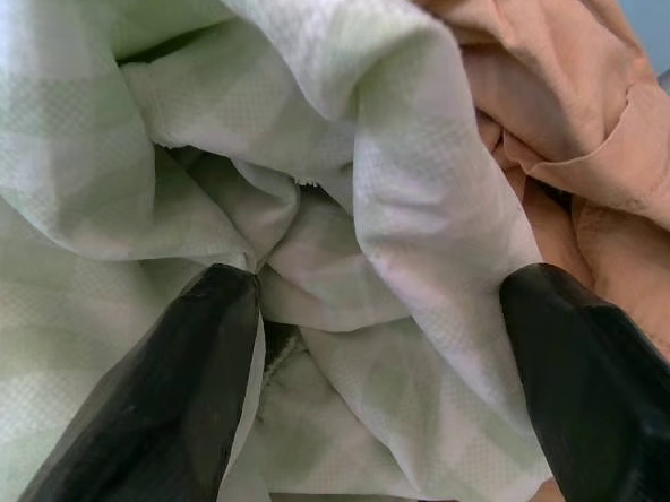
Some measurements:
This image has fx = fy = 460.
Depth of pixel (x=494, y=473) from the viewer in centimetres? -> 10.2
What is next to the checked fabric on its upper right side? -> A piece of orange-brown fabric lies next to it.
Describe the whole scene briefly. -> This is a close-up of crumpled fabric, mostly a pale green and white checked cloth with many folds. Some orange-brown fabric shows at the right, and two dark gripper fingers reach in from the bottom of the view.
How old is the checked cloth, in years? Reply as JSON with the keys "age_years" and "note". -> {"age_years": null, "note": "The cloth's age can't be told from the photo."}
